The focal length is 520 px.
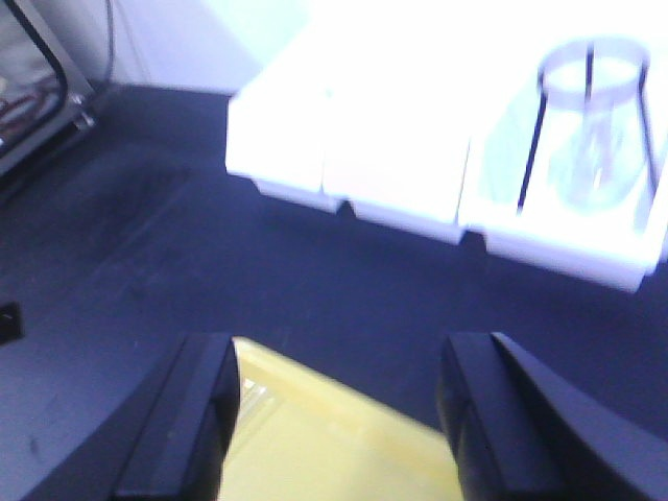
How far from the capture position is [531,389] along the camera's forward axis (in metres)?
0.091

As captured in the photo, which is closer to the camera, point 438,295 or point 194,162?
point 438,295

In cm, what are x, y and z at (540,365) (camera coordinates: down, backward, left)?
(2.4, -9.5, -3.8)

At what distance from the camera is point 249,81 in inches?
34.43

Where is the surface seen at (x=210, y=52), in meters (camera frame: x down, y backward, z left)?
(-0.307, -0.883, 0.210)

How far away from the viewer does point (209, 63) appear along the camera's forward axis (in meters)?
0.904

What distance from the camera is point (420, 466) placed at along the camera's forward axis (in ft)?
1.211

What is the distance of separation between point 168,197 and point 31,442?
353 mm

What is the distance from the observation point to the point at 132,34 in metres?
0.971

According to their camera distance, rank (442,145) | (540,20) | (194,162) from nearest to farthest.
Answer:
(442,145)
(540,20)
(194,162)

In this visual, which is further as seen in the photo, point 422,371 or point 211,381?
point 422,371

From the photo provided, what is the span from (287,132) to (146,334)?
271mm

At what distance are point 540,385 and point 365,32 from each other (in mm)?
637

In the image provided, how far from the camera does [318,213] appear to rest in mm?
612

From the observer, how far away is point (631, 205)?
1.528 ft

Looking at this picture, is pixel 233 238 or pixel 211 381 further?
pixel 233 238

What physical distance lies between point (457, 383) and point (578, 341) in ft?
1.154

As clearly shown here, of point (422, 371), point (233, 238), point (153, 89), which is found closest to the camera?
point (422, 371)

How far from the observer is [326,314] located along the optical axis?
1.650 feet

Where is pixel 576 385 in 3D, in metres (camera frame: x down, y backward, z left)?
(0.112, -0.383, -0.178)

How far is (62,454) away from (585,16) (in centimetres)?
64.9

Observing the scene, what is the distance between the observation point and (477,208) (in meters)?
0.447

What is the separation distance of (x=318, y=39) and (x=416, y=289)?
0.390m
